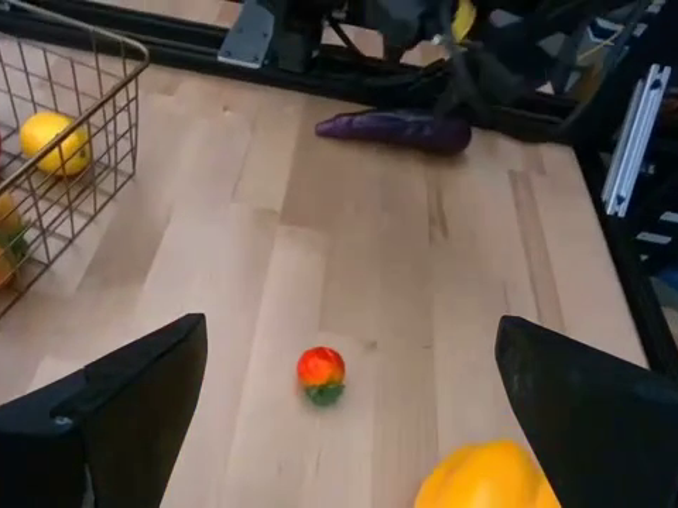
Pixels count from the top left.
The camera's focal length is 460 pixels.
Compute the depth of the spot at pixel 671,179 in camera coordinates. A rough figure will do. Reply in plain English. In this image, the depth of the spot at pixel 671,179 is roughly 606 mm.
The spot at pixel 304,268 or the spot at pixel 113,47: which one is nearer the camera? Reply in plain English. In this photo, of the spot at pixel 304,268 and the spot at pixel 113,47, the one closer to the camera is the spot at pixel 304,268.
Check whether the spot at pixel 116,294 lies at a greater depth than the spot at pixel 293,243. no
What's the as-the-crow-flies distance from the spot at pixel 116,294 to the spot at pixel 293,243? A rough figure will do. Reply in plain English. As the crow flies, the spot at pixel 116,294 to the spot at pixel 293,243 is 150 mm.
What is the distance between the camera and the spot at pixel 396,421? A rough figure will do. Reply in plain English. The spot at pixel 396,421 has a depth from the camera of 325 mm.
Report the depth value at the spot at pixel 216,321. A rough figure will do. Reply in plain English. The spot at pixel 216,321 appears at a camera distance of 342 mm.
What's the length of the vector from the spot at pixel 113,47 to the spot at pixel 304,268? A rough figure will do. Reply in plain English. The 3D distance between the spot at pixel 113,47 and the spot at pixel 304,268 comes to 363 mm.
